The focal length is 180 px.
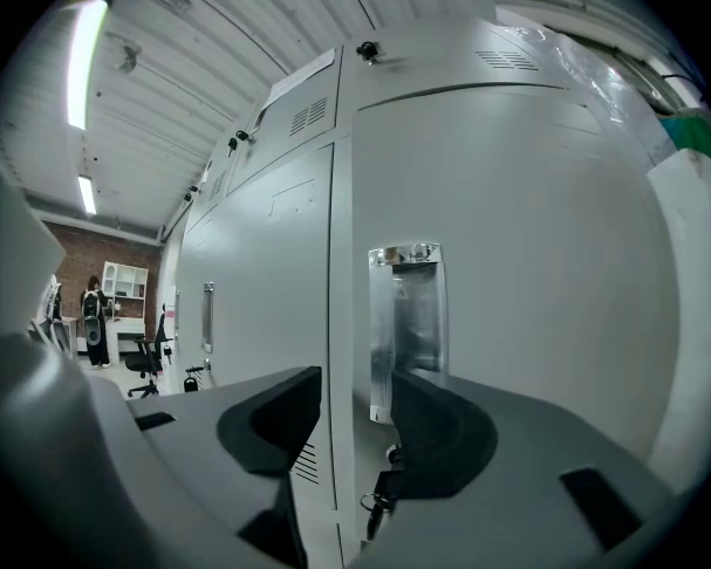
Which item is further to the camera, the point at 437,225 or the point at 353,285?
the point at 353,285

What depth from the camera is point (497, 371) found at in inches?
3.60

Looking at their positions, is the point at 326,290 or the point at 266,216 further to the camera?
the point at 266,216

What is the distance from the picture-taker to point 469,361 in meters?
0.100

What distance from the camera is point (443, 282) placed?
0.309ft

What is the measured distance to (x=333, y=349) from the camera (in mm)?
136

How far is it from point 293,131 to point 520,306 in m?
0.343

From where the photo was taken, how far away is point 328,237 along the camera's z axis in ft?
0.494

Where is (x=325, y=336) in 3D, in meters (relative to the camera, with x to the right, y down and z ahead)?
(-0.025, 0.042, 0.141)

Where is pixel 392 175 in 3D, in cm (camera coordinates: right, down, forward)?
(2.9, -8.4, 12.2)

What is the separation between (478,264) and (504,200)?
4.4cm

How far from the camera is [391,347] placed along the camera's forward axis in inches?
4.18

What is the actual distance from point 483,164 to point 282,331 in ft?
0.697

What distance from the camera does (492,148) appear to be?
87 millimetres

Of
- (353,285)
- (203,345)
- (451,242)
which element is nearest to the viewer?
(451,242)

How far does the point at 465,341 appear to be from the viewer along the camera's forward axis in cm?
8.8

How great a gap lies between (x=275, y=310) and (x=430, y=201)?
0.168 m

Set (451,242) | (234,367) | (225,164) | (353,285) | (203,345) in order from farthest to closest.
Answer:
(225,164) → (203,345) → (234,367) → (353,285) → (451,242)

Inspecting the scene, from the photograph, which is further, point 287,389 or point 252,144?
point 252,144

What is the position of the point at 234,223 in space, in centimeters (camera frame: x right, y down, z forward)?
(-18.8, -9.4, 23.7)

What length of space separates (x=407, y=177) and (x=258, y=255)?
177 mm

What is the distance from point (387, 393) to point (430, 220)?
0.119 m

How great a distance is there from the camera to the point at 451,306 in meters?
0.095
